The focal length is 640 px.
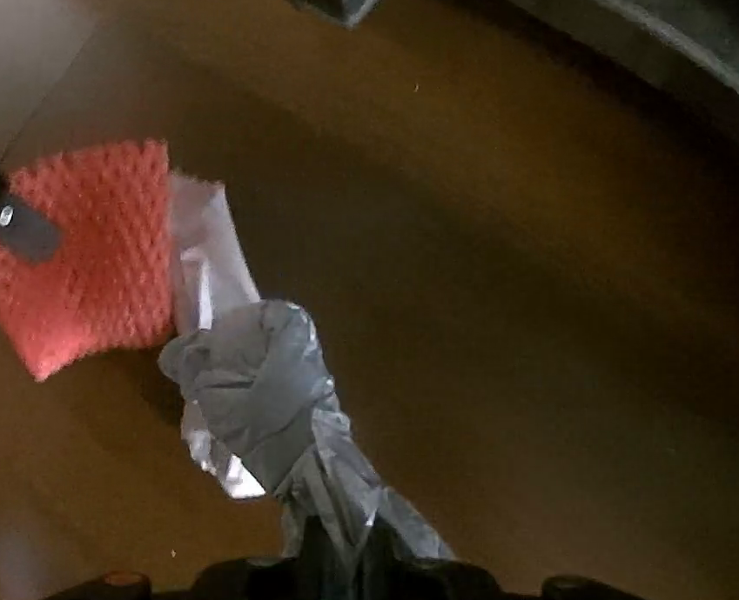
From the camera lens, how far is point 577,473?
0.261m

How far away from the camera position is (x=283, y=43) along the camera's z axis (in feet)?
1.038

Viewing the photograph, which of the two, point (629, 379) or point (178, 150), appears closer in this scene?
point (629, 379)

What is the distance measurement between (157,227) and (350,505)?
17.0cm

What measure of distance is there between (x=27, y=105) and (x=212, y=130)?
0.123 m

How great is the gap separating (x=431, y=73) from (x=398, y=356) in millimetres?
140

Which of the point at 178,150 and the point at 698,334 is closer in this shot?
the point at 698,334

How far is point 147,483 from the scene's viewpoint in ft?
0.911

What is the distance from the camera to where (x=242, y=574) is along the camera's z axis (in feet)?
0.293

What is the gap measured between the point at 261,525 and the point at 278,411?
0.474 feet

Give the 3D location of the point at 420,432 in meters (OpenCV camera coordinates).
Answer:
(0.022, 0.056, 0.272)

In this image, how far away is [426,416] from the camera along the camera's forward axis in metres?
0.273

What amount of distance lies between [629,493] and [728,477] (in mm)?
50

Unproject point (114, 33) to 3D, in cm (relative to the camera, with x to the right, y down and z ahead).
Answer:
(-14.2, -15.7, 33.0)

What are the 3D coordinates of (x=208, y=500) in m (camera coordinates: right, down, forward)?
(-0.072, 0.089, 0.274)

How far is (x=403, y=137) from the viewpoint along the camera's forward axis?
0.981 ft

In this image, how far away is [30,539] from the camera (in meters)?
0.277

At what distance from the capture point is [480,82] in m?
0.302

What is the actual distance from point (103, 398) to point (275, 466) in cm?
18.1

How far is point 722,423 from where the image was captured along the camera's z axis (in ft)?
0.848
